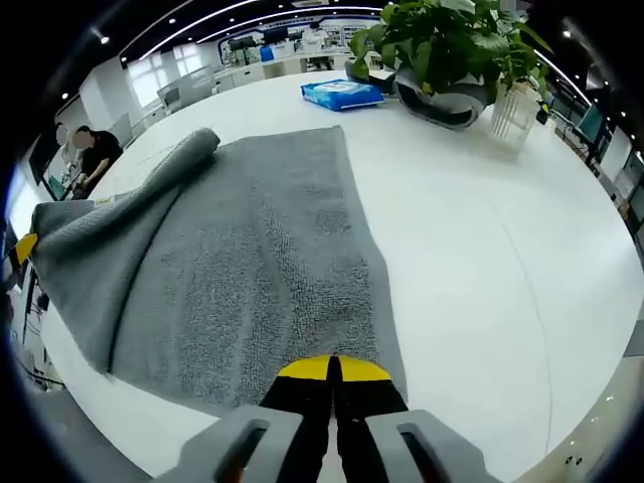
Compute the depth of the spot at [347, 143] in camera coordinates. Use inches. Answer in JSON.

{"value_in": 9.8}

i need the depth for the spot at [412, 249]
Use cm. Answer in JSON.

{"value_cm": 15.8}

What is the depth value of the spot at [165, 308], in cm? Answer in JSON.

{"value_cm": 13.9}

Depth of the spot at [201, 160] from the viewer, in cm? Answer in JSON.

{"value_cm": 24.3}

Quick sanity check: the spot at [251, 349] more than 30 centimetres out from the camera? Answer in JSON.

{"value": false}

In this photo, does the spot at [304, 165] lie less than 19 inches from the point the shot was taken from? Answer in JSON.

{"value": true}

